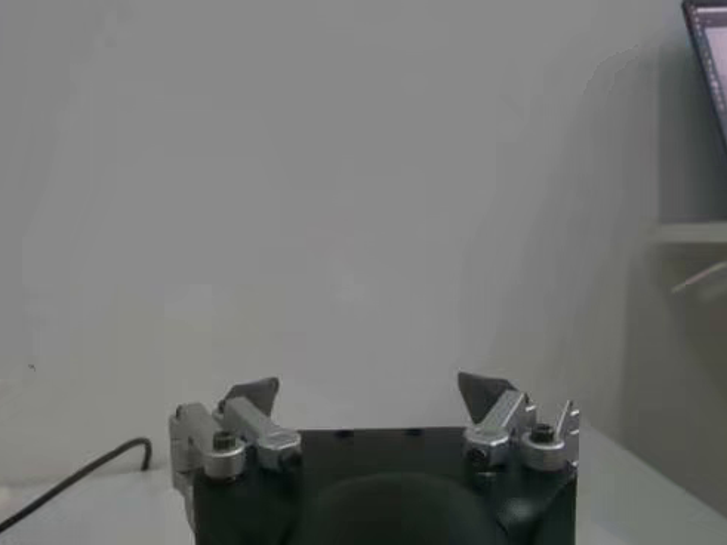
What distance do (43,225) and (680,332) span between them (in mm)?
768

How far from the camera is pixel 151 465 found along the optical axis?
1.774ft

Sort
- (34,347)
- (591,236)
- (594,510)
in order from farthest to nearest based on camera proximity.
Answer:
(591,236) > (34,347) > (594,510)

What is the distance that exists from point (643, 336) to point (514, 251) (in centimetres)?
20.9

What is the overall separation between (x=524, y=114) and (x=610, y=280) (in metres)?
0.231

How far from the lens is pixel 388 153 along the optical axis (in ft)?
1.827

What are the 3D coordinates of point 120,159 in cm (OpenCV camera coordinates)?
(-26.0, -12.1, 51.8)

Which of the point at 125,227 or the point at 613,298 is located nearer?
the point at 125,227

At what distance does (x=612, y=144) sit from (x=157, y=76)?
528mm

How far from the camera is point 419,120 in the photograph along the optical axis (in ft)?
1.832

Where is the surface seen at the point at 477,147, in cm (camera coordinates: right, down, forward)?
(13.2, -14.5, 57.1)

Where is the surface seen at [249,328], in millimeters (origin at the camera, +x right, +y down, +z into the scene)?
(-129, 63, 551)

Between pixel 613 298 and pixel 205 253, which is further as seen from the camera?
pixel 613 298

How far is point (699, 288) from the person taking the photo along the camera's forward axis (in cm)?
54.4

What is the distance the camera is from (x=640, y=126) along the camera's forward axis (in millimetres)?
598

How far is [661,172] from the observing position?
607mm

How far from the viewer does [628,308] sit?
2.023ft

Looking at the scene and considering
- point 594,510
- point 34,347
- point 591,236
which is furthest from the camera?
point 591,236

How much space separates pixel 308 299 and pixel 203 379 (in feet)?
0.490

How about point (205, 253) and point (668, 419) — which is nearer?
point (205, 253)

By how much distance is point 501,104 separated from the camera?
0.570 meters

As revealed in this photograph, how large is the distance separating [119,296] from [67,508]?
0.215 metres

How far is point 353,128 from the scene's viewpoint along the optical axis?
21.61 inches
